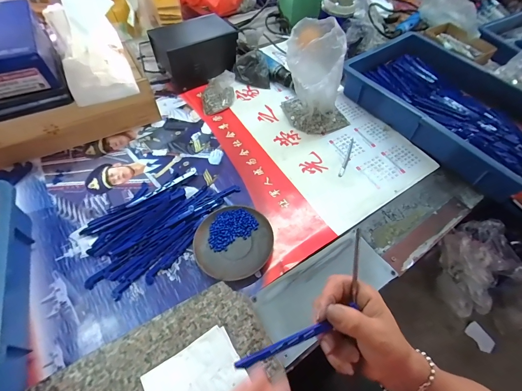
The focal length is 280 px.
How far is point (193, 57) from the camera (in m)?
0.575
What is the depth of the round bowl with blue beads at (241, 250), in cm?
42.3
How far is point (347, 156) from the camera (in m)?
0.554
